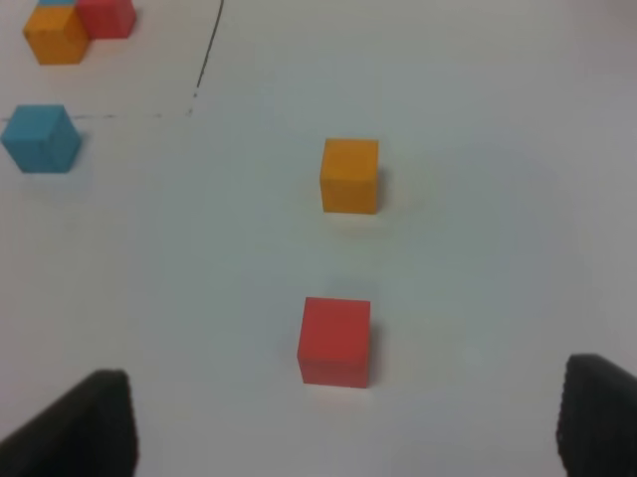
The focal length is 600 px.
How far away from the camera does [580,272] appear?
1.374 ft

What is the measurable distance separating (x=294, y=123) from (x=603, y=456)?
45.5 cm

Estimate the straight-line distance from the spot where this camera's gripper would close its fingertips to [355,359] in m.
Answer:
0.230

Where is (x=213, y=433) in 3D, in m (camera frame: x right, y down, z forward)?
(-0.063, 0.117, 0.367)

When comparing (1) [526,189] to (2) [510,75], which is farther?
(2) [510,75]

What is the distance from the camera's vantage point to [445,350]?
390 mm

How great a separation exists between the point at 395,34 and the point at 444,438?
0.403 metres

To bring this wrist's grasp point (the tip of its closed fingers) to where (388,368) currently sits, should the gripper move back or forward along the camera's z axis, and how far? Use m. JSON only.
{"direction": "forward", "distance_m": 0.265}

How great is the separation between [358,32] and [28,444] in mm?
575

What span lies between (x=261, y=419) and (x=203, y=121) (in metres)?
0.283

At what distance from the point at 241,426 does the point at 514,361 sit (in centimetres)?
17.6

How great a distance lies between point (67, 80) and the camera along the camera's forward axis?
1.922ft

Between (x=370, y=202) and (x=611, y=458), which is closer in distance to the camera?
(x=611, y=458)

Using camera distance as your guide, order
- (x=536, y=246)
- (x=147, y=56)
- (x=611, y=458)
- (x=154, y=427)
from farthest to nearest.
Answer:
(x=147, y=56), (x=536, y=246), (x=154, y=427), (x=611, y=458)

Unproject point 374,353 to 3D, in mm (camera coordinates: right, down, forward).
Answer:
(38, 73, 392)

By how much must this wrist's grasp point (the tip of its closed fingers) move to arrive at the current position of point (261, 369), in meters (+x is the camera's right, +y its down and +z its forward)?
(-0.040, 0.052, 0.271)

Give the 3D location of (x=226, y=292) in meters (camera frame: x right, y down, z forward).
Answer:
(-0.064, 0.036, 0.428)

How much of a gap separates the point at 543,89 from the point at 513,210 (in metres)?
0.145

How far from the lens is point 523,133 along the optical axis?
0.504m

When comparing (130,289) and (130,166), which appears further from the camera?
(130,166)

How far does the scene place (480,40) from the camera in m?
0.583

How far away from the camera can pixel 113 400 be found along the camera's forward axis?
108 mm

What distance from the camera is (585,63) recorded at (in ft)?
1.814

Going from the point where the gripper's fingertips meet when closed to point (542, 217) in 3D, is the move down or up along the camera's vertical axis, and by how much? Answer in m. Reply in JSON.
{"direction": "up", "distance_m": 0.050}

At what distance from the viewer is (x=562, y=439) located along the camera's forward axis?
0.119 metres

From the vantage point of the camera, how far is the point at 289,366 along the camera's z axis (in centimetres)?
39.1

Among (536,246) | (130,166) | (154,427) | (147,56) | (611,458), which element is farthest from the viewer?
(147,56)
